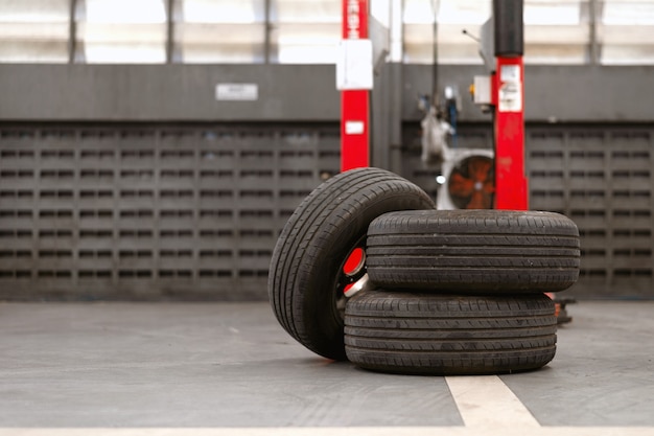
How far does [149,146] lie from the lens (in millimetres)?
9258

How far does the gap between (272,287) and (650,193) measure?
22.7 ft

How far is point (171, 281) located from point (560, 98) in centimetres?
484

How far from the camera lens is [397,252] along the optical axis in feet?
10.6

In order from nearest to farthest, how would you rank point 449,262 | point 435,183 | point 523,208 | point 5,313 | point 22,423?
point 22,423
point 449,262
point 523,208
point 5,313
point 435,183

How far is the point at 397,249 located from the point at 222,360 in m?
1.06

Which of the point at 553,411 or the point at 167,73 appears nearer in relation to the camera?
the point at 553,411

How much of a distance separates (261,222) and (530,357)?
6.19 m

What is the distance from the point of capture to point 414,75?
920 centimetres

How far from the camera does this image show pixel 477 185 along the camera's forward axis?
8164mm

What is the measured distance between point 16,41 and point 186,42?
6.49ft

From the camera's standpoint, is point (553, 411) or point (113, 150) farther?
point (113, 150)

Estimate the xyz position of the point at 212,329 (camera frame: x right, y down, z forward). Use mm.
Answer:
(-777, 759, 5508)

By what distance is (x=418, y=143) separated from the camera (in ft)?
30.0

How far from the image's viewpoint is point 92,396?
2.68 meters

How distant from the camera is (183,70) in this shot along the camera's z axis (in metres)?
9.17

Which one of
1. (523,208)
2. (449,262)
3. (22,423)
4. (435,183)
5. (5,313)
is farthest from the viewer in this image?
(435,183)

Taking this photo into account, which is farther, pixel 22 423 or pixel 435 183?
pixel 435 183

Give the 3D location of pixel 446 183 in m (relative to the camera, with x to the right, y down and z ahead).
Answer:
(1.20, -0.35, 8.16)

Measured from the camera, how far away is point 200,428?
2148 mm

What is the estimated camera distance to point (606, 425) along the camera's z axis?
7.11 feet

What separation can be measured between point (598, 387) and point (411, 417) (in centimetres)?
88

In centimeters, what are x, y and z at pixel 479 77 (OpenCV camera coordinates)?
(107, -99, 573)
